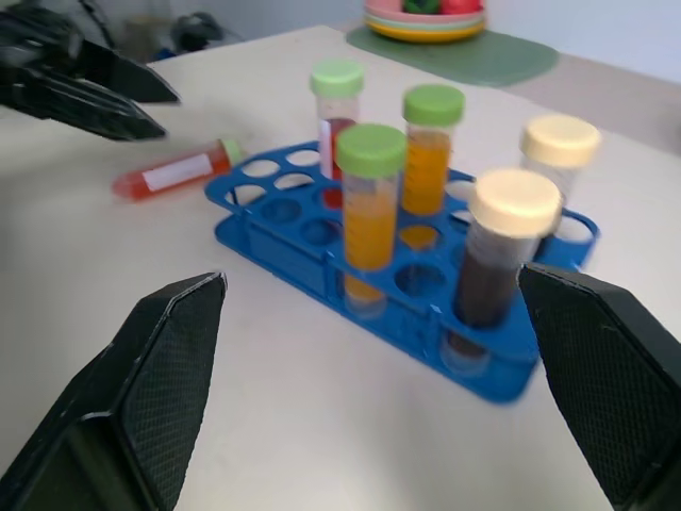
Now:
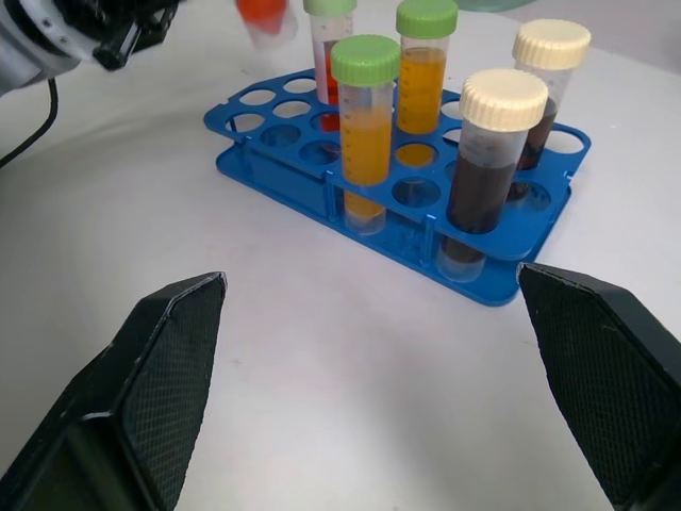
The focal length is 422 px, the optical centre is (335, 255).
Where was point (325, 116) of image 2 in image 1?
[327, 190]
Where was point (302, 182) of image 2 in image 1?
[302, 260]
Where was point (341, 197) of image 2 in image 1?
[341, 279]
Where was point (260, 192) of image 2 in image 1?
[258, 264]
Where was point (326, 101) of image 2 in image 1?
[329, 176]
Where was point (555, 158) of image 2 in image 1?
[563, 245]
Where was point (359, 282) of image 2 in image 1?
[357, 371]
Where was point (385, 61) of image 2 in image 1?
[390, 154]
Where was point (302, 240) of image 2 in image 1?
[299, 319]
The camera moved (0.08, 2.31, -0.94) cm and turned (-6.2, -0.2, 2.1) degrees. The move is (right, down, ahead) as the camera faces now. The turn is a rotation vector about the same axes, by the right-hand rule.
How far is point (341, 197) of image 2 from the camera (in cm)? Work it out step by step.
Same point in image 1: (341, 279)
Lens distortion: small
Corrected for the turn = (341, 279) rotated by (6.2, 0.2, -2.1) degrees = (343, 233)
Disparity in y = 233 - 197 = 36 px
Pixels from centre = 233 - 255 = -22 px
Depth = (focal length × move down - pixels from centre × move ahead) / disparity = (422 × 2.31 - (-22) × (-0.94)) / 36 = (974.82 - 20.68) / 36 = 954.14 / 36 = 26.5 cm
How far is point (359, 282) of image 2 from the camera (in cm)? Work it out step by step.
Same point in image 1: (357, 371)
Lens distortion: small
Corrected for the turn = (357, 371) rotated by (6.2, 0.2, -2.1) degrees = (361, 322)
Disparity in y = 322 - 282 = 40 px
Pixels from centre = 322 - 255 = 67 px
Depth = (focal length × move down - pixels from centre × move ahead) / disparity = (422 × 2.31 - 67 × (-0.94)) / 40 = (974.82 - (-62.98)) / 40 = 1037.8 / 40 = 25.9 cm
